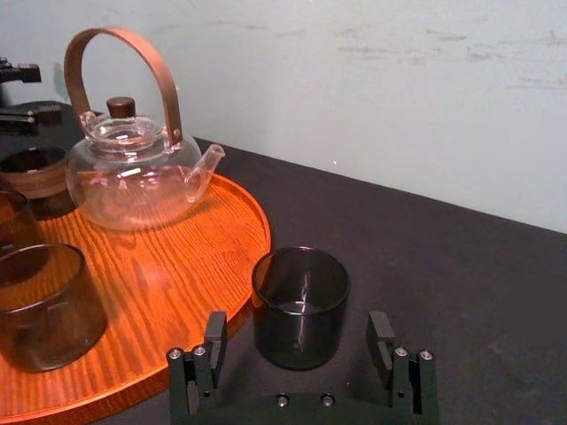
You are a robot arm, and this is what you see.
Prompt: In terms of distance from the camera, does the spot at <449, 26> exceed the spot at <362, 328>?
Response: Yep.

Prompt: How far off is the spot at <265, 87> from whoever took this picture? Roughly is fine. Don't use digits.
Response: Fifty centimetres.

Prompt: How far is the spot at <368, 125> beyond the spot at <505, 393> as seen from the camera? Roughly is fine. Don't use digits.
Response: Twenty-two centimetres.

Prompt: Please tell me the depth of the spot at <264, 351> as seen from the camera. Roughly is fine. Don't use digits.
Response: Twenty-five centimetres.

Prompt: Is the spot at <507, 19> less than 50 centimetres away from where the picture was taken?
Response: Yep.

Prompt: Give an estimate of the distance between the spot at <265, 87> and the spot at <264, 351>. Roughly is fine. Don't use digits.
Response: Thirty-eight centimetres.

Prompt: I'd like to know the distance between the spot at <368, 125> and the spot at <507, 19>. Roughly is fine. Don't use digits.
Response: Seventeen centimetres.

